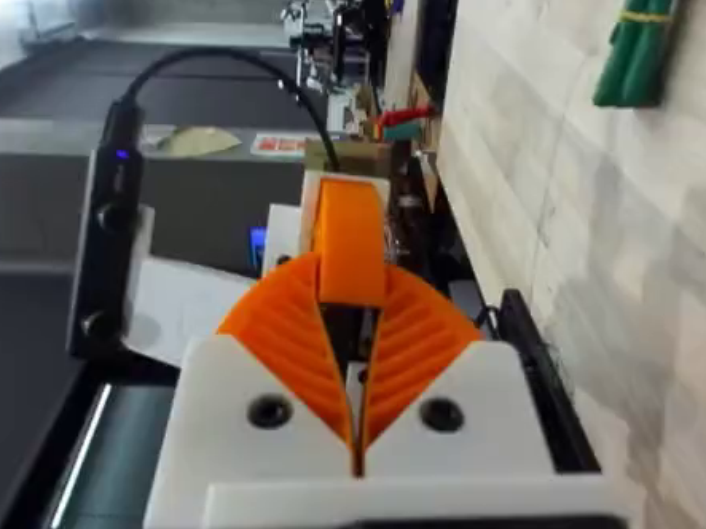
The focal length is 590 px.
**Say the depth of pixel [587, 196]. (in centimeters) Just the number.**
36.4

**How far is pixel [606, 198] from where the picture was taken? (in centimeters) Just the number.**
34.1

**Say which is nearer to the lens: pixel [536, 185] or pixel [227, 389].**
pixel [227, 389]

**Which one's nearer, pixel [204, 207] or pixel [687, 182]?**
pixel [687, 182]

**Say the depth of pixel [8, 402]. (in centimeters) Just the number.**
208.3

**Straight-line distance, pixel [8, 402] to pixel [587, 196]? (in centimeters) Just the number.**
226.4

